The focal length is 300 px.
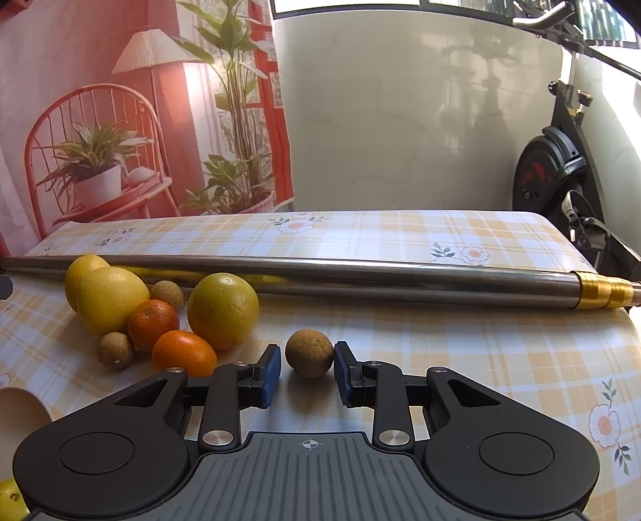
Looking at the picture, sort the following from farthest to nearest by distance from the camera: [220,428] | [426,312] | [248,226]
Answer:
[248,226], [426,312], [220,428]

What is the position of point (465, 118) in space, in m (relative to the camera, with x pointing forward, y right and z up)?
(0.966, 0.643, 0.663)

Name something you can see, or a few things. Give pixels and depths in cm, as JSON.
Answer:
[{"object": "yellow plaid worktop", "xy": [461, 344], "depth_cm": 16.6}, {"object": "metal pole", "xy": [360, 276], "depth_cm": 19.7}]

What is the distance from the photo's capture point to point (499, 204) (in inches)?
44.43

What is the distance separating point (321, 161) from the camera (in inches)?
47.58

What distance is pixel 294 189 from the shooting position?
4.172 feet

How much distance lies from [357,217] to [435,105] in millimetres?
1004

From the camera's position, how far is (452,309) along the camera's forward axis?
0.623 ft

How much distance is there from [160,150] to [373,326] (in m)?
0.816

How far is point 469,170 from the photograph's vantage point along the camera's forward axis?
42.85 inches

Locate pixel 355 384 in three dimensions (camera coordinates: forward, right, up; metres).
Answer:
(0.097, 0.016, -0.035)

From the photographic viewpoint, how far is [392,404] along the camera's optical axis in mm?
72

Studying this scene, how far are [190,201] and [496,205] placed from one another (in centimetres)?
125.8

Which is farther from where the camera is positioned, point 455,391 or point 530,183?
point 530,183

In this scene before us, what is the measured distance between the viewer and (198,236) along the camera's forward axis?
33.8 cm

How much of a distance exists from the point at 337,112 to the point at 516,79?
805 mm

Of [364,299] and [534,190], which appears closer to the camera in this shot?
[364,299]

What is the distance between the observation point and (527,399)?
0.409 feet
